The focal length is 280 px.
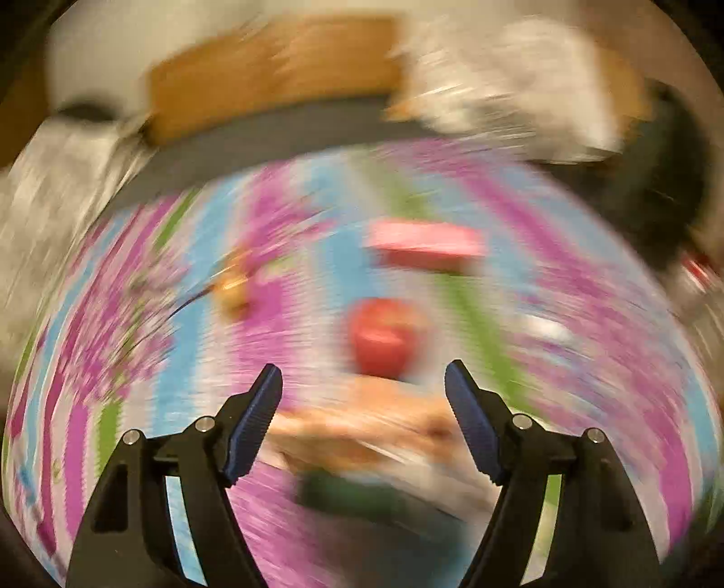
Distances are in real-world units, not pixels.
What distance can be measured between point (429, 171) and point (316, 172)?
0.250m

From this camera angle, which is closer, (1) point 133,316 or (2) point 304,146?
(1) point 133,316

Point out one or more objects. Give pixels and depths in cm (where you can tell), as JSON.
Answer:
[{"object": "crumpled tan wrapper", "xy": [362, 430]}, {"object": "pink box", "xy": [426, 242], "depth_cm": 33.6}]

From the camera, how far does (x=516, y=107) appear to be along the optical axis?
2.572 ft

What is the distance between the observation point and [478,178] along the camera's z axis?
52.2 cm

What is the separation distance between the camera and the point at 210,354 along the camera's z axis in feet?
0.908

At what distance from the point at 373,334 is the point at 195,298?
0.268m

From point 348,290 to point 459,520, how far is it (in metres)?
0.274

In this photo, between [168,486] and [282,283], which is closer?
[168,486]

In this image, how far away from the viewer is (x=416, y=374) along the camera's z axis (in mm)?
257

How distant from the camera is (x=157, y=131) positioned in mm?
1062

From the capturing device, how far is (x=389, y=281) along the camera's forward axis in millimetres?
342

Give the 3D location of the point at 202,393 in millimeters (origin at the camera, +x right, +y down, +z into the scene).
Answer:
(-170, 100, 244)

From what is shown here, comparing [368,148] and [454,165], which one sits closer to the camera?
[454,165]

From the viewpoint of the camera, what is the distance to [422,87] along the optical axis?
2.877 ft

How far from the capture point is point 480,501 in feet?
0.526

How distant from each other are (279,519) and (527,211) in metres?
0.572

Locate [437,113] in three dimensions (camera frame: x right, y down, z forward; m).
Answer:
(0.259, -0.662, 0.811)
